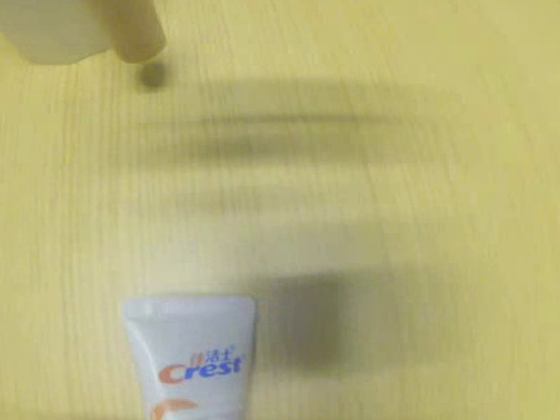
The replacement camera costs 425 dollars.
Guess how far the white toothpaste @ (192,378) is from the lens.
10.5 centimeters
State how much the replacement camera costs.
The replacement camera costs 425 dollars.
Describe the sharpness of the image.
The image is rather soft and slightly blurry, though the large lettering is still readable.
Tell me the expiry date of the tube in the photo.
I can't tell the tube's expiry date from this photo.
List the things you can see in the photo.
A white Crest tube, a pale wood-grain surface, and part of what looks like a gripper at the top left are in view.
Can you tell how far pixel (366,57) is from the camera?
17.2 centimeters
